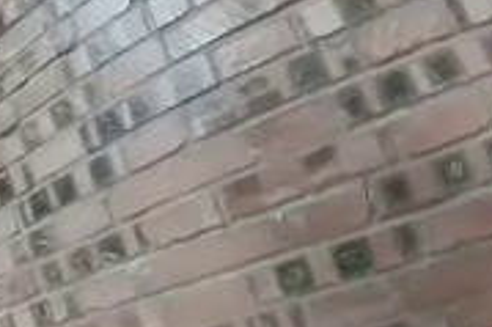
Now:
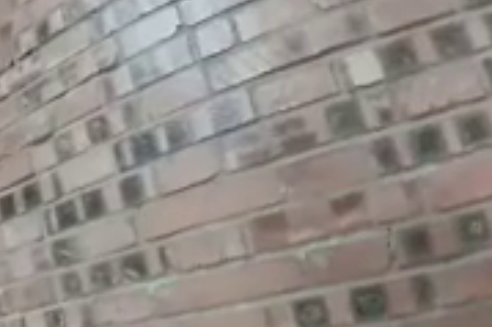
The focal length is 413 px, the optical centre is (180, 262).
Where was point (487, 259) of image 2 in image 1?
[471, 201]
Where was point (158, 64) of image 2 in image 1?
[114, 40]
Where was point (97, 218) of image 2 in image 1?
[70, 203]
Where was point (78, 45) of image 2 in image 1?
[33, 32]
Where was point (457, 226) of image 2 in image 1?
[436, 170]
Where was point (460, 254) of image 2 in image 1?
[442, 198]
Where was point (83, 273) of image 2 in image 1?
[63, 261]
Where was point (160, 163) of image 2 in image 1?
[127, 140]
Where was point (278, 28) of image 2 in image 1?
out of view
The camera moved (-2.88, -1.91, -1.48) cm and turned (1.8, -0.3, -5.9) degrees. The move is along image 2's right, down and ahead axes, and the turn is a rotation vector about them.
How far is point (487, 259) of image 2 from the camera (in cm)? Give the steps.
Same point in image 1: (471, 201)
Lens distortion: too large to triangulate
Estimated depth ≈ 44.8 cm
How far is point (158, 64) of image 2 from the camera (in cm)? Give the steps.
Same point in image 1: (114, 40)
Lens distortion: too large to triangulate
Estimated depth ≈ 61.8 cm
